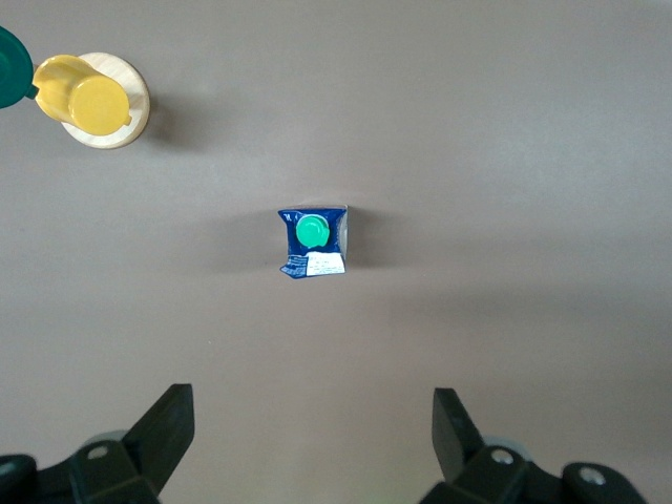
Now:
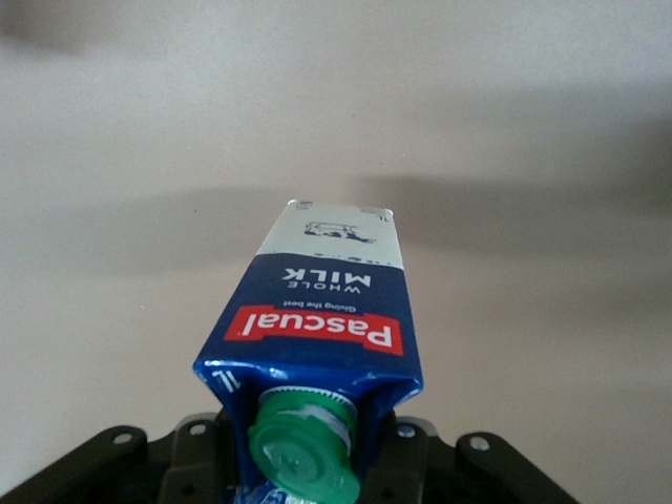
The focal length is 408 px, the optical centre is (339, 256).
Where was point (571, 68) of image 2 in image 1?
[534, 173]
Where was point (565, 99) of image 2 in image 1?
[532, 192]
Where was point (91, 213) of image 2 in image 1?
[185, 262]
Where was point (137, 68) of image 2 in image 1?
[240, 161]
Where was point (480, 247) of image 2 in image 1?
[480, 297]
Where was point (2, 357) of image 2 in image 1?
[78, 387]
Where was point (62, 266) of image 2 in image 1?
[151, 305]
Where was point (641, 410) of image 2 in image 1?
[625, 449]
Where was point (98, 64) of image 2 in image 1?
[214, 158]
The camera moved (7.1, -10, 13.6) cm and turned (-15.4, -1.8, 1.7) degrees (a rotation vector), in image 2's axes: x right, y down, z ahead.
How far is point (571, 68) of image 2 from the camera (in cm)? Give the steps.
Same point in image 1: (534, 173)
Lens distortion: small
With the camera's turn undone = (534, 173) rotated by (15.4, 1.8, -1.7) degrees = (566, 39)
Shift in y = 39 - 68 = -29 px
Pixels from centre = 39 - 256 = -217 px
Depth = (focal length · move down - pixels from centre · move ahead) / shift = (408 · (-10) - (-217) · 13.6) / (-29) = (-4080 - (-2951.2)) / (-29) = -1128.8 / (-29) = 38.9 cm
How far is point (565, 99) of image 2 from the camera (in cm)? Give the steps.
Same point in image 1: (532, 192)
Lens distortion: small
With the camera's turn undone = (532, 192) rotated by (15.4, 1.8, -1.7) degrees = (562, 63)
Shift in y = 63 - 99 = -36 px
Pixels from centre = 63 - 256 = -193 px
Depth = (focal length · move down - pixels from centre · move ahead) / shift = (408 · (-10) - (-193) · 13.6) / (-36) = (-4080 - (-2624.8)) / (-36) = -1455.2 / (-36) = 40.4 cm
